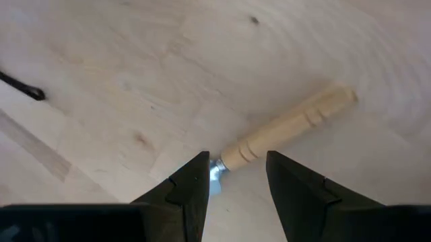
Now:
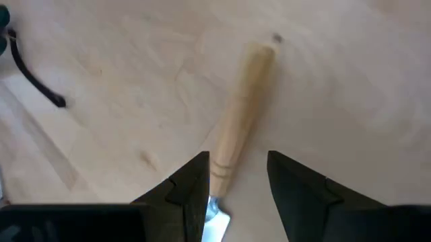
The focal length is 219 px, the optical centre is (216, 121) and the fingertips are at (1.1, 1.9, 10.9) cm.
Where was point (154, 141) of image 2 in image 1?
[147, 122]
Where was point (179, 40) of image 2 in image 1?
[162, 26]
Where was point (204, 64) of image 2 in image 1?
[191, 48]
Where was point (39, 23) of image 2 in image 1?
out of view
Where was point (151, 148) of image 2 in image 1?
[145, 129]
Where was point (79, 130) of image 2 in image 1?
[65, 121]
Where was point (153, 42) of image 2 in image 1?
[136, 28]
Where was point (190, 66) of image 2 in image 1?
[176, 49]
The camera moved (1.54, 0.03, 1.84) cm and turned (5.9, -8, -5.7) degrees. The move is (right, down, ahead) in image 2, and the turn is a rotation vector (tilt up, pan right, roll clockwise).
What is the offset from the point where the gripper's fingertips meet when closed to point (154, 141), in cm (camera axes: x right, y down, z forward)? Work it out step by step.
In image 1: (147, 122)
Lens distortion: small
Without the rotation = (147, 122) rotated by (-5.9, 8, 5.7) degrees = (178, 139)
Parallax in x = 178 - 154 = 24 px
Pixels from centre = 178 - 216 = -38 px
Depth = (focal length * move right - pixels from centre * move ahead) / parallax = (219 * 1.54 - (-38) * 1.84) / 24 = (337.26 - (-69.92)) / 24 = 407.18 / 24 = 17.0 cm
Right of the camera = (x - centre x) * depth / focal length = (154 - 216) * 17.0 / 219 = -4.8 cm
Down from the camera = (y - centre y) * depth / focal length = (141 - 121) * 17.0 / 219 = 1.6 cm
From the fingertips = (right, down, depth) - fingertips = (-4.8, 1.6, 17.0) - (1.1, 1.9, 10.9) = (-5.9, -0.3, 6.1) cm
Between the fingers? no
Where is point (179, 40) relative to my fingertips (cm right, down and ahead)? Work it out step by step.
In image 1: (162, 26)
Lens distortion: small
Without the rotation = (162, 26) rotated by (-5.9, 8, 5.7) degrees = (203, 50)
Parallax in x = 203 - 179 = 24 px
Pixels from centre = 203 - 216 = -13 px
Depth = (focal length * move right - pixels from centre * move ahead) / parallax = (219 * 1.54 - (-13) * 1.84) / 24 = (337.26 - (-23.92)) / 24 = 361.18 / 24 = 15.0 cm
Right of the camera = (x - centre x) * depth / focal length = (179 - 216) * 15.0 / 219 = -2.5 cm
Down from the camera = (y - centre y) * depth / focal length = (40 - 121) * 15.0 / 219 = -5.5 cm
From the fingertips = (right, down, depth) - fingertips = (-2.5, -5.5, 15.0) - (1.1, 1.9, 10.9) = (-3.6, -7.4, 4.1) cm
Between the fingers? no
